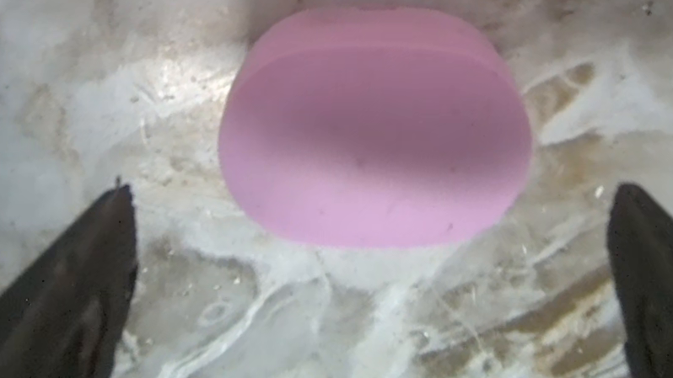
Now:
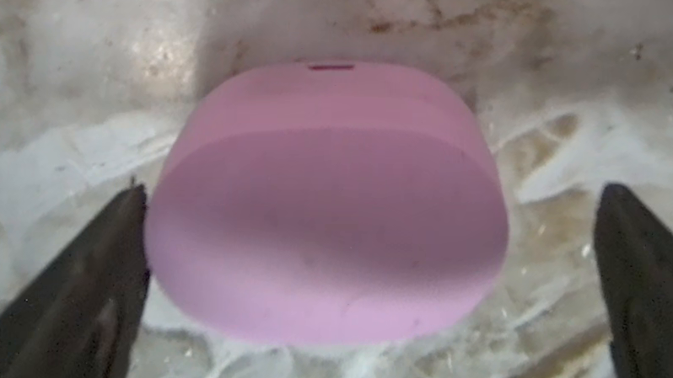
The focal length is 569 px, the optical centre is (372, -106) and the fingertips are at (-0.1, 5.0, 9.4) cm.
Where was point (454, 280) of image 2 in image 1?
[485, 186]
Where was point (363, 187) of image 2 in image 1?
[412, 102]
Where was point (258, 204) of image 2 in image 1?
[315, 114]
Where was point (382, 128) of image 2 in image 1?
[430, 51]
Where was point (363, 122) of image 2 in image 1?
[415, 46]
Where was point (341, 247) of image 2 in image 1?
[390, 156]
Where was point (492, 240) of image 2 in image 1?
[519, 153]
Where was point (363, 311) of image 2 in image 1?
[405, 212]
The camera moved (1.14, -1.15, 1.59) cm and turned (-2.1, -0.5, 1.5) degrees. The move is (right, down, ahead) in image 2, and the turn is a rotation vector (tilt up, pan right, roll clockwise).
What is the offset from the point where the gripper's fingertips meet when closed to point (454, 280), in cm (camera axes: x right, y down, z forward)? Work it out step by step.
Match in image 1: (485, 186)
Lens distortion: small
Corrected for the turn = (485, 186) rotated by (2.1, 0.5, -1.5) degrees = (495, 158)
Parallax in y = 158 - 280 = -122 px
Pixels from centre = 158 - (-106) = 264 px
Depth = (focal length · move down - pixels from centre · move ahead) / parallax = (569 · (-1.15) - 264 · 1.59) / (-122) = (-654.35 - 419.76) / (-122) = -1074.11 / (-122) = 8.8 cm
Right of the camera ≈ 1.3 cm
Down from the camera ≈ 5.6 cm
Offset = (right, down, depth) - fingertips = (1.3, 5.6, 8.8) - (-0.1, 5.0, 9.4) = (1.4, 0.6, -0.6) cm
Between the fingers? yes
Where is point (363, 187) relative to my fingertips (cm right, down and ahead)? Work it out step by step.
Match in image 1: (412, 102)
Lens distortion: small
Corrected for the turn = (412, 102) rotated by (2.1, 0.5, -1.5) degrees = (422, 78)
Parallax in y = 78 - 187 = -109 px
Pixels from centre = 78 - (-106) = 184 px
Depth = (focal length · move down - pixels from centre · move ahead) / parallax = (569 · (-1.15) - 184 · 1.59) / (-109) = (-654.35 - 292.56) / (-109) = -946.91 / (-109) = 8.7 cm
Right of the camera ≈ -0.1 cm
Down from the camera ≈ 4.2 cm
Offset = (right, down, depth) - fingertips = (-0.1, 4.2, 8.7) - (-0.1, 5.0, 9.4) = (0.0, -0.8, -0.7) cm
Between the fingers? maybe
